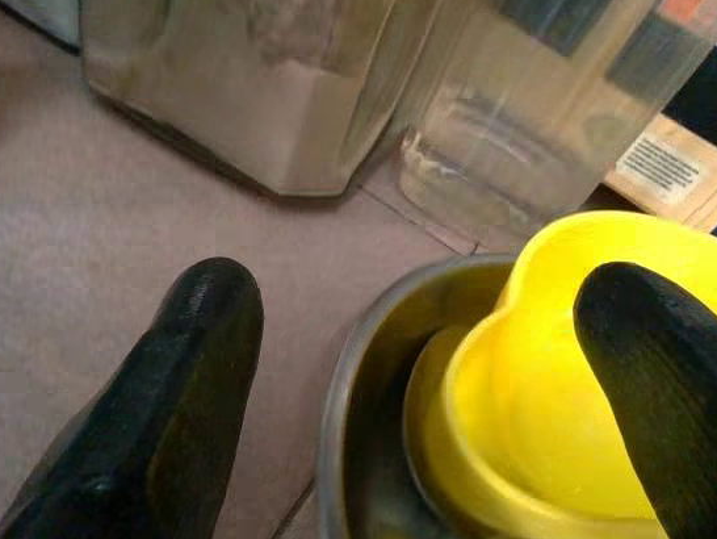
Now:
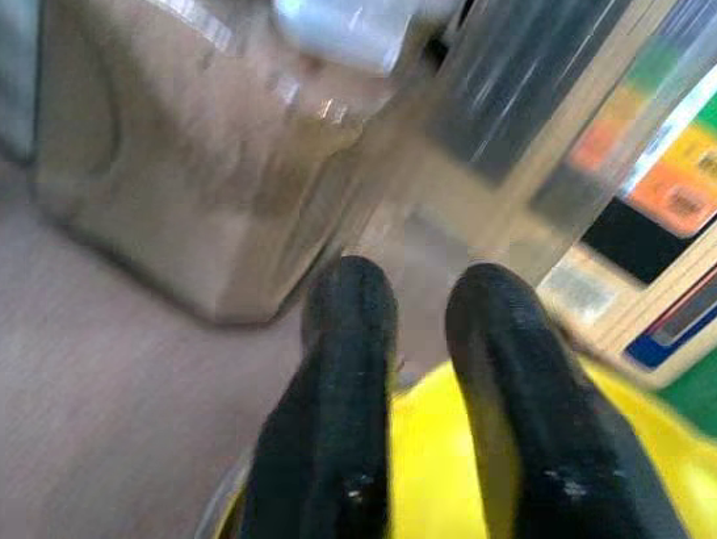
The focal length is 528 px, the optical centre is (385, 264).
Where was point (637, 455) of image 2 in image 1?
on the gripper
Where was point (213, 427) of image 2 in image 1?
[289, 303]
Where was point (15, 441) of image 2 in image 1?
[95, 310]
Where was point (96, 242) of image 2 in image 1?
[151, 123]
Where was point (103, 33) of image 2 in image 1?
out of view
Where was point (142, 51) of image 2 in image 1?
out of view
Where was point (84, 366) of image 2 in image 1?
[154, 242]
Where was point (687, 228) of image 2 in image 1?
out of view
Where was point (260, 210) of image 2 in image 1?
[329, 58]
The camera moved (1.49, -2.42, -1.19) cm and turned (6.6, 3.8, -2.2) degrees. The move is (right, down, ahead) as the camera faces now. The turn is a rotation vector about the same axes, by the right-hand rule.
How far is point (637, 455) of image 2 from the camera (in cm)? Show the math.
Match in image 1: it moves with the camera, so can't triangulate
Depth by eye ≈ 6.2 cm
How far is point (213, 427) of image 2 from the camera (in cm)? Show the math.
Match in image 1: (289, 303)
Lens distortion: small
With the camera's turn undone = (289, 303) rotated by (-6.6, -3.8, 2.2) degrees = (248, 361)
Shift in y = 361 - 427 = -66 px
Pixels from centre = 361 - 264 = 97 px
Depth = (focal length × move down - pixels from centre × move ahead) / shift = (528 × (-2.42) - 97 × (-1.19)) / (-66) = (-1277.76 - (-115.43)) / (-66) = -1162.33 / (-66) = 17.6 cm
